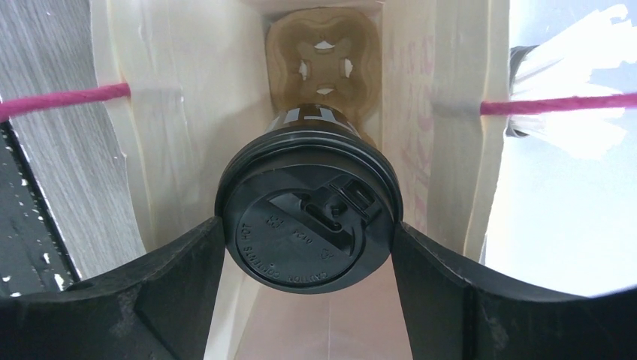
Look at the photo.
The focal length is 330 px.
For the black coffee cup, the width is 3.3 inches.
